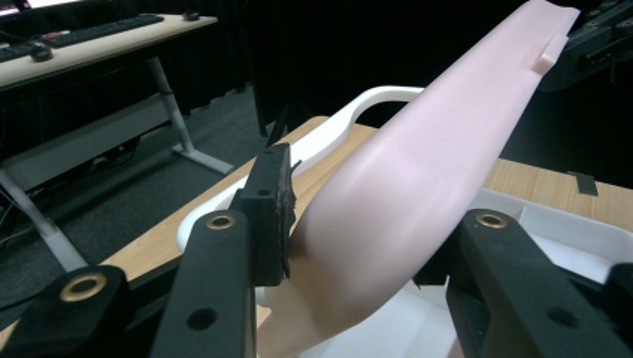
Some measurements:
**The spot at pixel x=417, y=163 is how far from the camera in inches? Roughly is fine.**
3 inches

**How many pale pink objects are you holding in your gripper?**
You are holding one pale pink object.

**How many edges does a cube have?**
Twelve edges

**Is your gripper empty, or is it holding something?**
Holding something

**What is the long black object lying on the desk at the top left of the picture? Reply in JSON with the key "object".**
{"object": "keyboard"}

